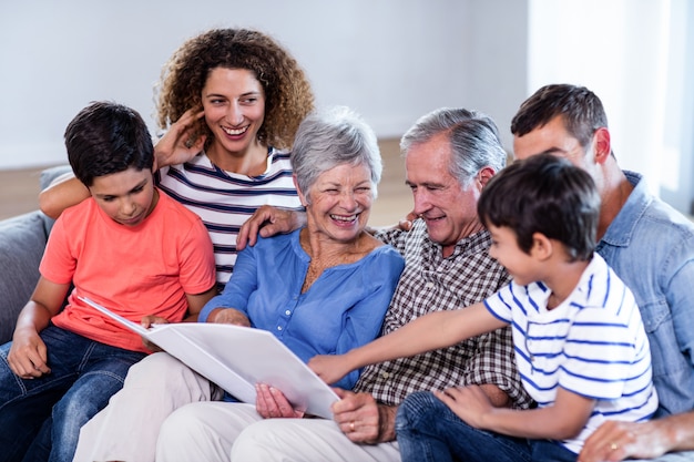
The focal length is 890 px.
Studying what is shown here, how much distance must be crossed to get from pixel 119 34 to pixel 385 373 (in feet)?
15.5

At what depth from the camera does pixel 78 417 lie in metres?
2.05

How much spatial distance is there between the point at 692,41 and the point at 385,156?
2391mm

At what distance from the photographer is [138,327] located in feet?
6.32

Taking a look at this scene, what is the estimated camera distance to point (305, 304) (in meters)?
2.13

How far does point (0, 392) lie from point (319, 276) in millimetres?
827

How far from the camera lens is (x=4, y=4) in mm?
5949

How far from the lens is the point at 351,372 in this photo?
2.04 metres

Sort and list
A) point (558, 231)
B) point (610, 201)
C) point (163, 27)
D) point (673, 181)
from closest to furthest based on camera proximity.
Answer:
point (558, 231)
point (610, 201)
point (673, 181)
point (163, 27)

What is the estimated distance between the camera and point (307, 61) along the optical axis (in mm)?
6500

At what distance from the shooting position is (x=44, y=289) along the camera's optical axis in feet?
7.77

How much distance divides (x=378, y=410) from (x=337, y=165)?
0.59 meters

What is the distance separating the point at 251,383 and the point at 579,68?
10.7 feet

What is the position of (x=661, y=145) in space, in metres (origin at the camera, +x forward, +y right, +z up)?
(4.38, 1.54, 0.42)

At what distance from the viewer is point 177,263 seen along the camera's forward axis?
2289 millimetres

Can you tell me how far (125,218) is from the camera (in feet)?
7.20

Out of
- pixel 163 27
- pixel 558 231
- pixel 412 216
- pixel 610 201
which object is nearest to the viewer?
pixel 558 231

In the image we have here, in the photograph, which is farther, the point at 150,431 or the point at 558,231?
the point at 150,431

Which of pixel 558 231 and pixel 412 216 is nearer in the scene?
pixel 558 231

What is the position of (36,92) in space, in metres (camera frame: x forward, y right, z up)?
(6.11, -2.13, 0.95)

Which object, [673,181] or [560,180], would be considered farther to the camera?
[673,181]

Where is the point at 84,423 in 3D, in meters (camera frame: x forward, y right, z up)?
(2.05, -0.60, -0.44)

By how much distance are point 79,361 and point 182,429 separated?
536 millimetres
